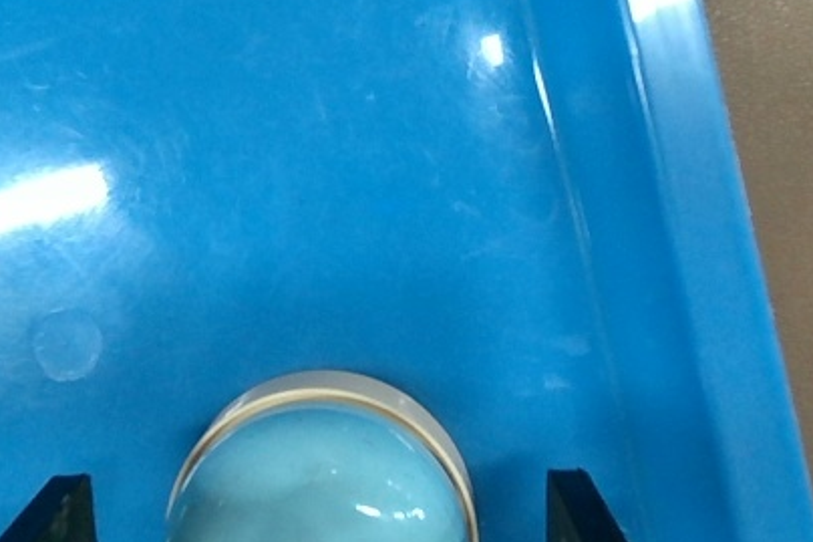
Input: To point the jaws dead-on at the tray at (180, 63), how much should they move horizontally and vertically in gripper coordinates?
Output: left 2.9 centimetres; up 8.8 centimetres
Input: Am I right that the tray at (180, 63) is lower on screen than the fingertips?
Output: no
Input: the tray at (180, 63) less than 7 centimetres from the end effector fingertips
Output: no
